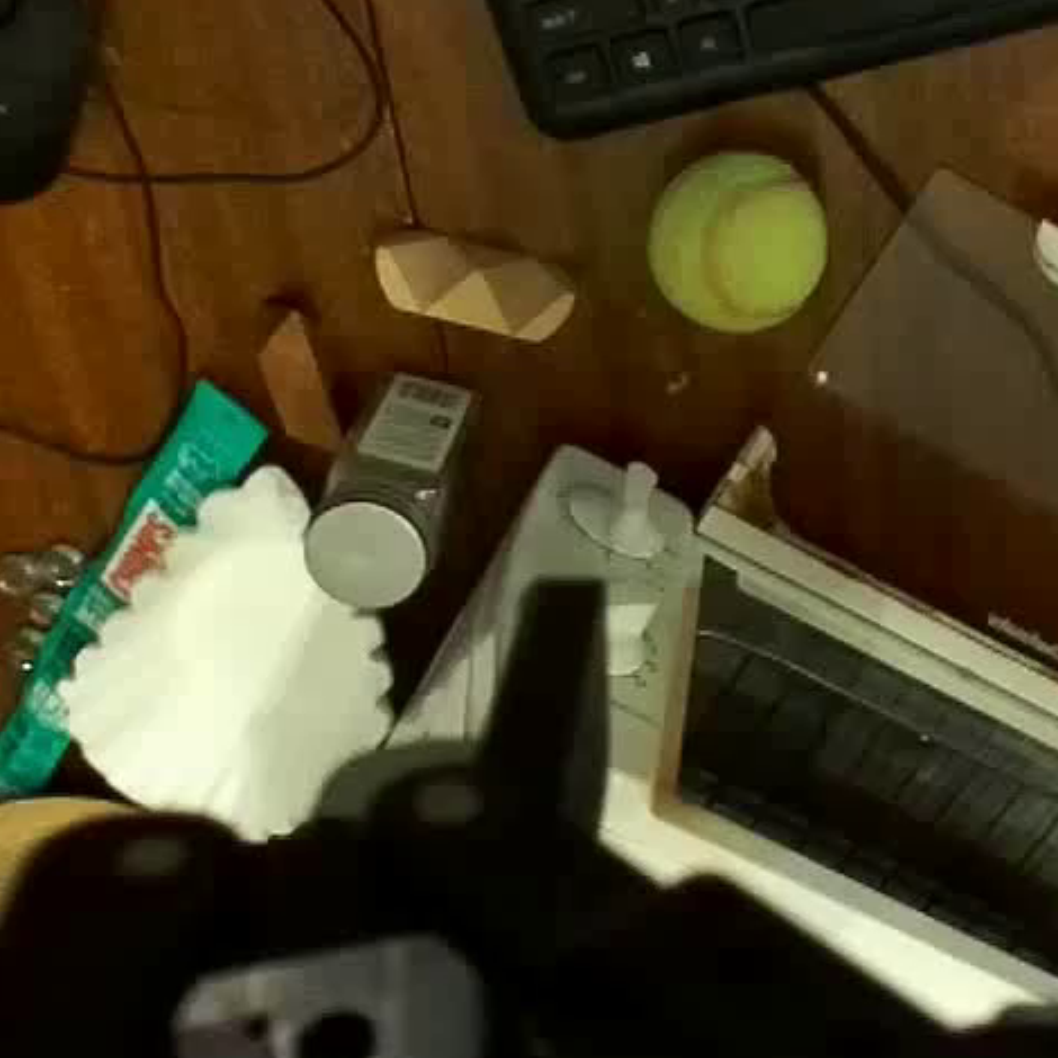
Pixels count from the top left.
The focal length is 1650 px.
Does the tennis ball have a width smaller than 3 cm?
no
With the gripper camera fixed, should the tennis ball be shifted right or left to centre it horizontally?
left
